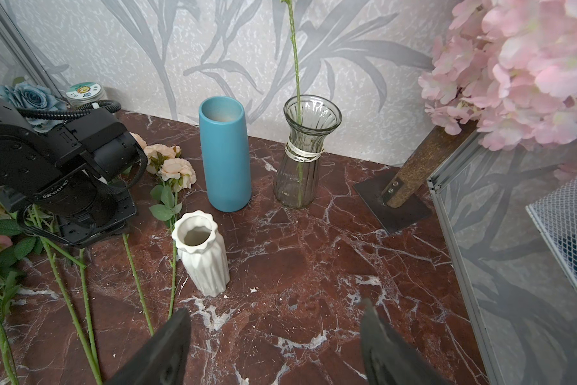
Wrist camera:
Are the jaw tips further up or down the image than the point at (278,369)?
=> Up.
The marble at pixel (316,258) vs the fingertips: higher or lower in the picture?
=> Higher.
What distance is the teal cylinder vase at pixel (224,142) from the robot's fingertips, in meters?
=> 0.294 meters.
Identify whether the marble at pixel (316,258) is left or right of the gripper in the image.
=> Right.
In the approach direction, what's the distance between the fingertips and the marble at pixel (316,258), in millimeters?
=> 284 millimeters.
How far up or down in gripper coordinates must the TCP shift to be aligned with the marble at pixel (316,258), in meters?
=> Down 0.224 meters.
